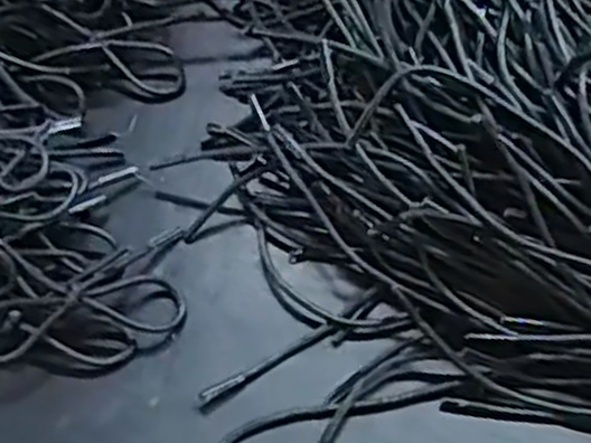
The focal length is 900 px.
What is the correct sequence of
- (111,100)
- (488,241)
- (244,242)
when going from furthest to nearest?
(111,100) → (244,242) → (488,241)

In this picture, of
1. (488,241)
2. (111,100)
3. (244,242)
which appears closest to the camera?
(488,241)

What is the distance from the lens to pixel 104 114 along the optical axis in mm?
351

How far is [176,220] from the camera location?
1.100 feet

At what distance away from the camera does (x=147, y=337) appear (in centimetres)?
30.9

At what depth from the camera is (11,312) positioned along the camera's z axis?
301 millimetres

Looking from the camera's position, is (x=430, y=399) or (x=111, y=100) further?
(x=111, y=100)

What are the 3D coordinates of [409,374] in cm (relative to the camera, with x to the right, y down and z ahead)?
(3.8, 5.0, 29.6)

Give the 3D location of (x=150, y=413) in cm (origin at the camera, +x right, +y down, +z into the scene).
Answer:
(-4.7, 6.3, 29.6)

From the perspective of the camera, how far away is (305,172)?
0.31 m

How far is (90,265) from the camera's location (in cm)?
31.0

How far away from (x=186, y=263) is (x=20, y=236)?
5.7cm

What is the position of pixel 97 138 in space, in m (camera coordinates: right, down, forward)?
(-0.075, -0.032, 0.346)

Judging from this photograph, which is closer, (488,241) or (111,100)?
(488,241)

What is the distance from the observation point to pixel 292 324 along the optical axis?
309 millimetres

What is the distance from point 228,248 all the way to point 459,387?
0.09 meters

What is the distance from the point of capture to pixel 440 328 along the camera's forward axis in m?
0.30

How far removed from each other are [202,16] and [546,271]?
170 millimetres

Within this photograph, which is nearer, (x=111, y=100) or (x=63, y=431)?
(x=63, y=431)

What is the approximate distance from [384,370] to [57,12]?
18.5cm

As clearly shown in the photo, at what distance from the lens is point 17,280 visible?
0.995 ft

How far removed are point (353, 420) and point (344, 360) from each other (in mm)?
21

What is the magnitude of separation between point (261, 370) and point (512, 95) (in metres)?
0.12
